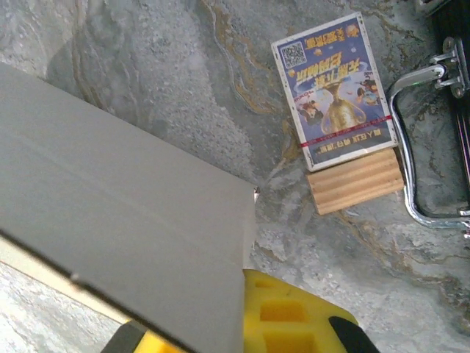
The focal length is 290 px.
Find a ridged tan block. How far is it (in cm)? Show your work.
Pixel: (363, 179)
Endpoints: (313, 195), (399, 168)
Size in the image = √((399 − 313)² + (195 − 168)²) = 90 px
Real size ≈ 5.9 cm
Distance = focal length × real size ÷ size in the image = 290 × 5.9 ÷ 90 = 19.0 cm
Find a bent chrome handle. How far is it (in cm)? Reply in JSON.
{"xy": [436, 71], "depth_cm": 16.8}
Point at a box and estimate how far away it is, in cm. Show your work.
Pixel: (325, 62)
Endpoints: (315, 27), (354, 158)
Size in the image = √((354 − 315)² + (158 − 27)²) = 137 px
Real size ≈ 8.8 cm
Distance = focal length × real size ÷ size in the image = 290 × 8.8 ÷ 137 = 18.6 cm
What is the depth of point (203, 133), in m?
0.217
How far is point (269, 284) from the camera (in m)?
0.079
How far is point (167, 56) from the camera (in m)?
0.213
